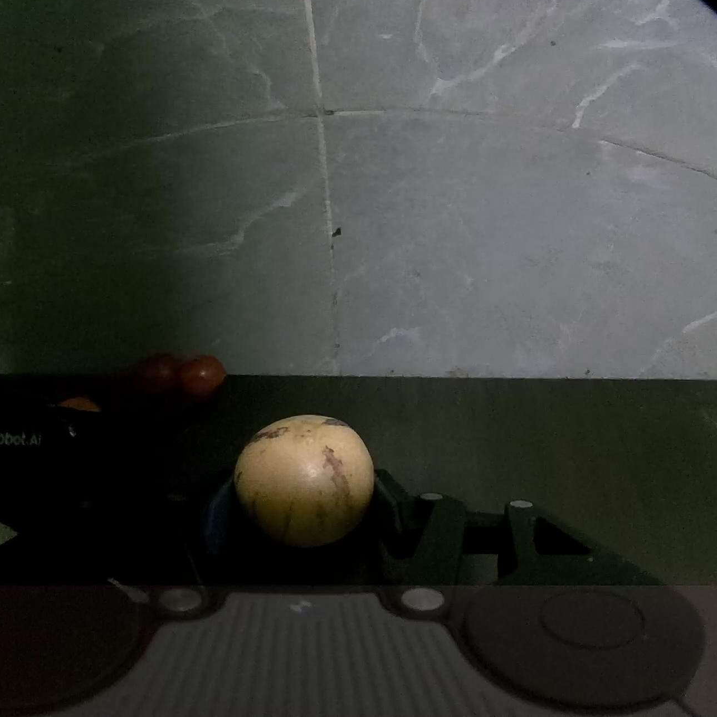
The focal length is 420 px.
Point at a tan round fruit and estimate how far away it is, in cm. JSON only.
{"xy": [305, 479], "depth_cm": 12.2}
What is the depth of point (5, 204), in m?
0.176
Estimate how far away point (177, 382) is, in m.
0.239
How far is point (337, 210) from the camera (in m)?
0.168
